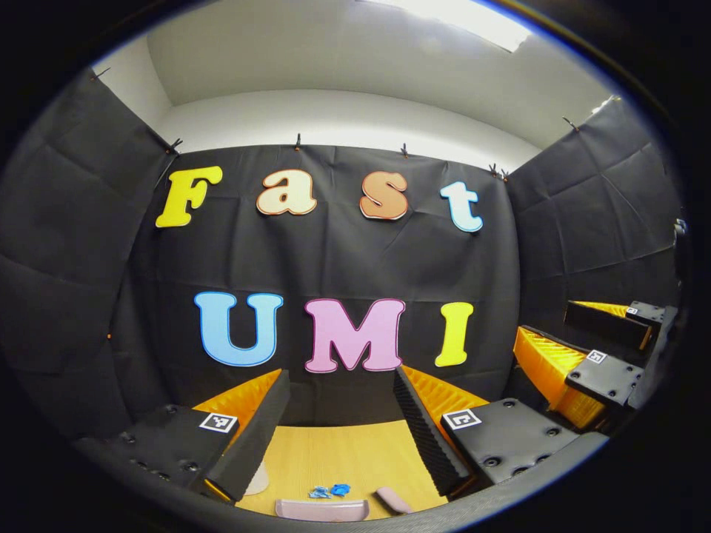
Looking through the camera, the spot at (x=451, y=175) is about 87 cm away.
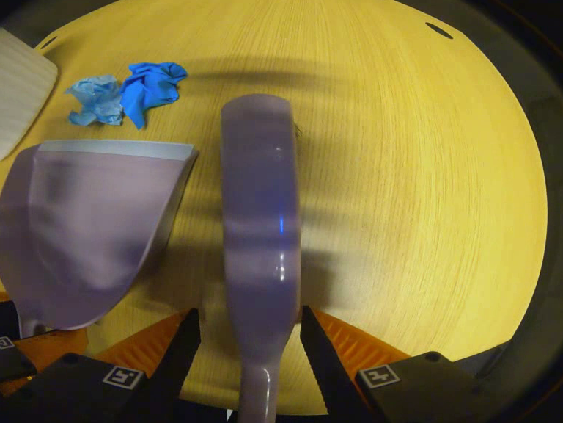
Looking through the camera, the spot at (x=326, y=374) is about 7 cm away.
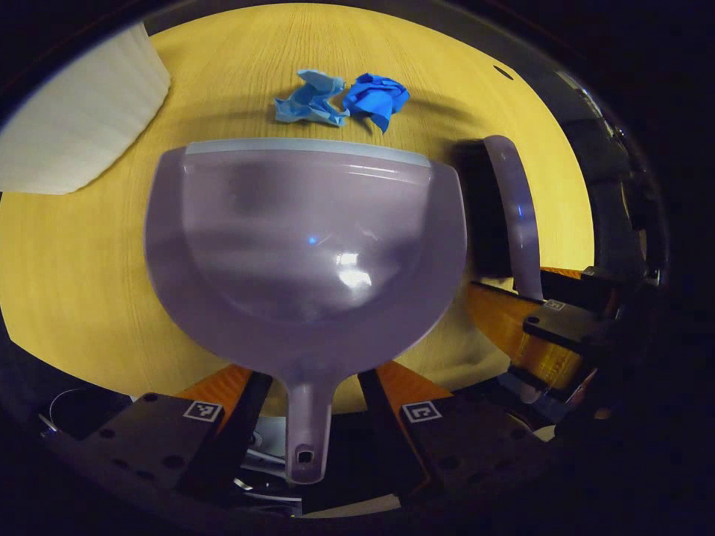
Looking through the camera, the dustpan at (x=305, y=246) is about 16 cm away.
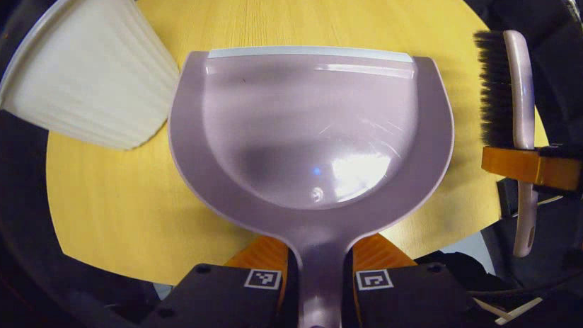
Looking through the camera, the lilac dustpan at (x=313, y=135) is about 16 cm away.
